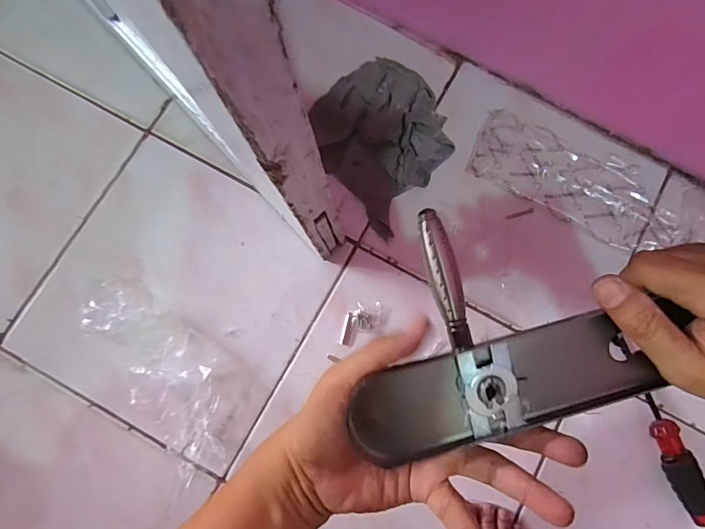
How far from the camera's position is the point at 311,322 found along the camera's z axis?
52.5 centimetres

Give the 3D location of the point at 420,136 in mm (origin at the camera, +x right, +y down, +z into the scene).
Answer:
(83, -154, 525)

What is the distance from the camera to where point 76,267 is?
0.548 m

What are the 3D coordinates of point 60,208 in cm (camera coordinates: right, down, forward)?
(-34.6, -6.7, 55.6)

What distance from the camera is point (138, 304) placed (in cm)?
52.0

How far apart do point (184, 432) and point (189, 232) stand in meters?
0.228

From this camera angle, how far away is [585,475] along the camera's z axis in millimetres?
475

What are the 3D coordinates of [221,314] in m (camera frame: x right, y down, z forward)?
(-0.150, 0.058, 0.525)

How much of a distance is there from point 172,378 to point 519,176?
46.3cm

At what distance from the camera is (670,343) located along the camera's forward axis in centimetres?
21.6

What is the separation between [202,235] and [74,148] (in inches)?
7.68

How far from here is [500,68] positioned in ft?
1.870

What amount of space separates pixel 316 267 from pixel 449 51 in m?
0.332

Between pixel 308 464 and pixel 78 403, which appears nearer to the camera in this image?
pixel 308 464

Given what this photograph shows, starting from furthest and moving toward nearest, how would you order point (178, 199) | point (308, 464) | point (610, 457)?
point (178, 199), point (610, 457), point (308, 464)

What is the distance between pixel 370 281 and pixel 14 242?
42.8cm

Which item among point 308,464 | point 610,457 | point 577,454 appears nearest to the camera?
point 577,454

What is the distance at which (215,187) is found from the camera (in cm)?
55.1

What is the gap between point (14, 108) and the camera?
22.95 inches

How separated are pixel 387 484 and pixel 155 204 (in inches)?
17.15

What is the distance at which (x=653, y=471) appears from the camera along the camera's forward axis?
45.7 centimetres

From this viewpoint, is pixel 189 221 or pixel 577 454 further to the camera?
pixel 189 221
